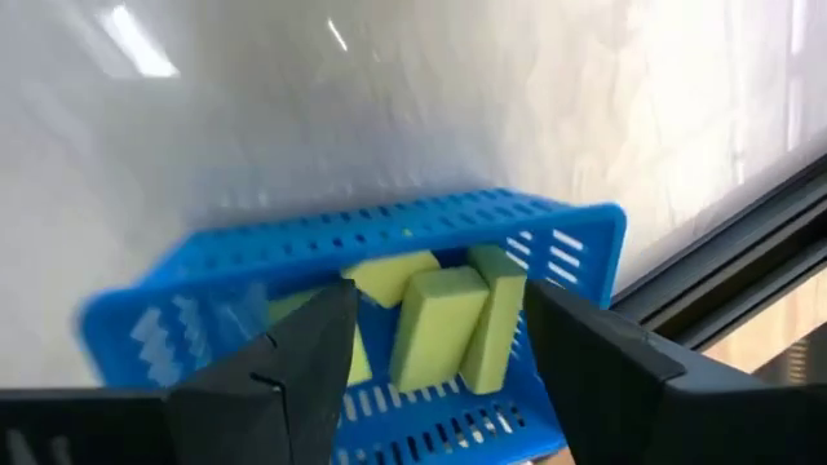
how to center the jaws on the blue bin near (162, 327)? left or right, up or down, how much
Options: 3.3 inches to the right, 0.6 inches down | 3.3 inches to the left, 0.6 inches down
3.3 inches to the left, 0.6 inches down
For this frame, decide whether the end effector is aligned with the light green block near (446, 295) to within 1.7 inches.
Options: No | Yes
Yes
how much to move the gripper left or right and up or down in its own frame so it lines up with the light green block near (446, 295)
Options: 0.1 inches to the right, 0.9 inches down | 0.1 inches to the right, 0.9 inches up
0.1 inches to the right, 0.9 inches down
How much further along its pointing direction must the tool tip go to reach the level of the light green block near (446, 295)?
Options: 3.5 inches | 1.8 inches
1.8 inches
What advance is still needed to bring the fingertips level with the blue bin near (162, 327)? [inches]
0.3 inches
